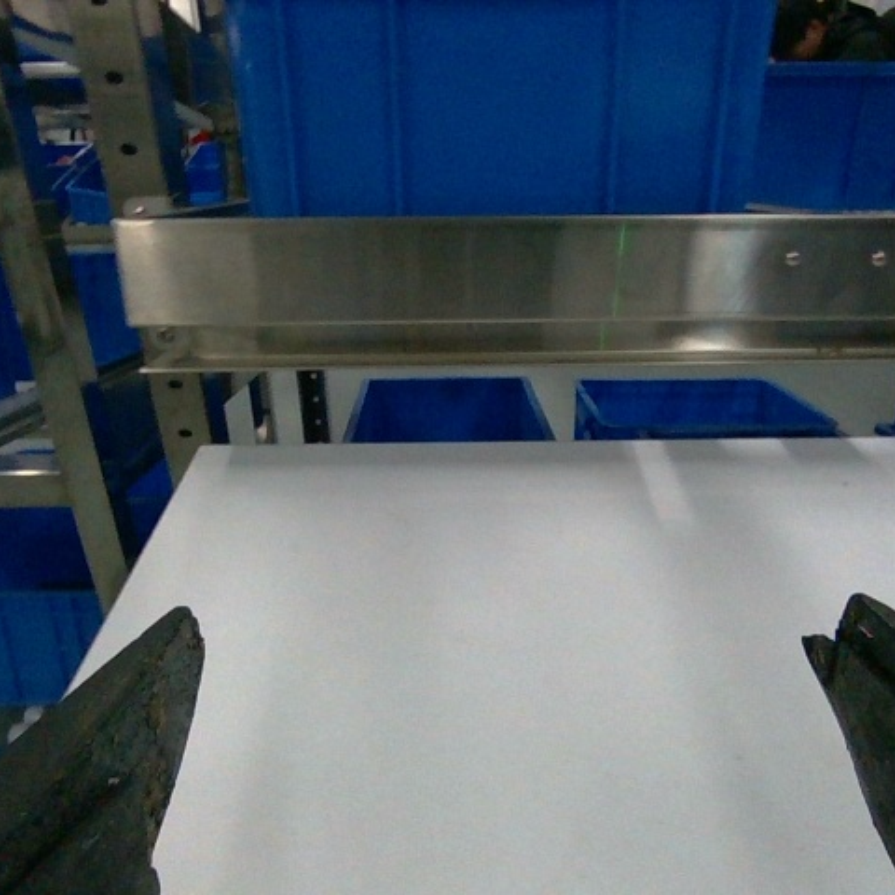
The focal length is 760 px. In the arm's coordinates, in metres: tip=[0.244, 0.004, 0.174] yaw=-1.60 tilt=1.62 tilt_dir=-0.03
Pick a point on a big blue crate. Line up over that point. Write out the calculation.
Big blue crate: pixel (385, 107)
Going straight down, the gripper lands: below the image
Error right in the image ≈ -0.051 m
Error up in the image ≈ 0.440 m
Image right, in the arm's axes = (cos(yaw), sin(yaw)) = (cos(-1.60), sin(-1.60)) = (-0.029, -1.000)
Image up, in the arm's axes = (-sin(yaw), cos(yaw)) = (1.000, -0.029)
Move = error right × image right + error up × image up = -0.051 × (-0.029, -1.000) + 0.440 × (1.000, -0.029) = (0.441, 0.038) m
New position = tip + move = (0.244, 0.004) + (0.441, 0.038) = (0.685, 0.042) m
Length of the move = √(0.441² + 0.038²) = 0.443 m
Lined up already (within 0.02 m)? 0.443 ≥ 0.02, so no
